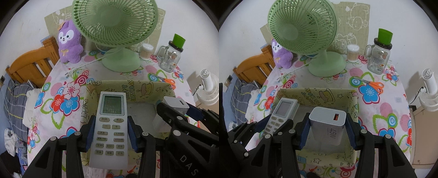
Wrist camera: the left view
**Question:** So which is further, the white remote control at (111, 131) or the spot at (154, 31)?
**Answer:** the spot at (154, 31)

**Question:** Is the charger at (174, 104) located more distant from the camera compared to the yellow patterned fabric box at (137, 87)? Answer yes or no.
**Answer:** no

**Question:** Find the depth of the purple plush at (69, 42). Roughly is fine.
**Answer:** 27 cm

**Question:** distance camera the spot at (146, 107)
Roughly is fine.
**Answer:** 23 cm

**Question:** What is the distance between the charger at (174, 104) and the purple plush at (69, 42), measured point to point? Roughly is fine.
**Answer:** 40 cm

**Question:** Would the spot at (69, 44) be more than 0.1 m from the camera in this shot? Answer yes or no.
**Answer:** yes

